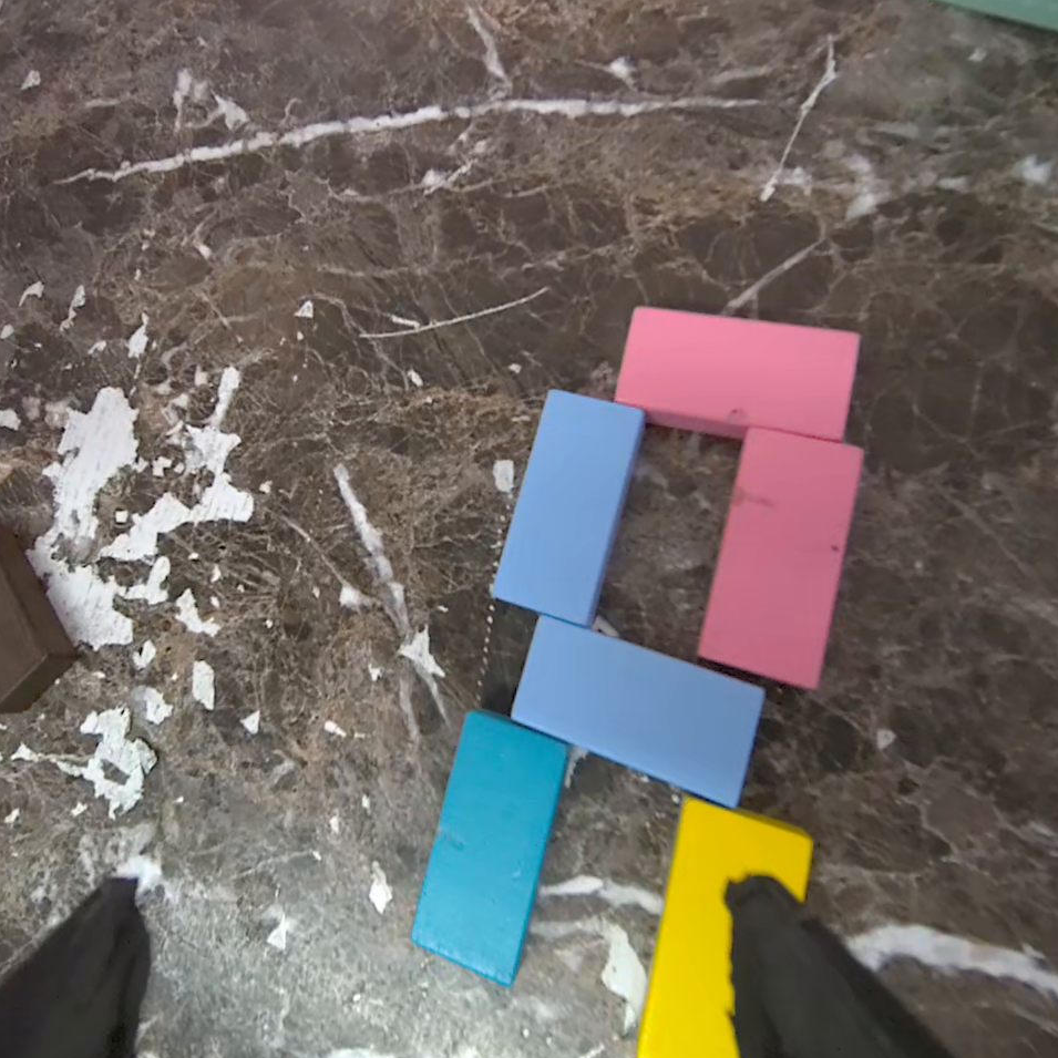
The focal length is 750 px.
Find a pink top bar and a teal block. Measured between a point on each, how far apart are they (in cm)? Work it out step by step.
Pink top bar: pixel (737, 371), depth ≈ 20.8 cm
Teal block: pixel (491, 845), depth ≈ 20.2 cm
Gap across the image ≈ 13.9 cm
Depth gap = 20.8 − 20.2 = 0.6 cm
Distance = √(gap across the image² + depth gap²) = √(13.9² + 0.6²) = 13.9 cm
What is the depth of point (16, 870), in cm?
25.9
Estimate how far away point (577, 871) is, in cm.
20.9
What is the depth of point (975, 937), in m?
0.180
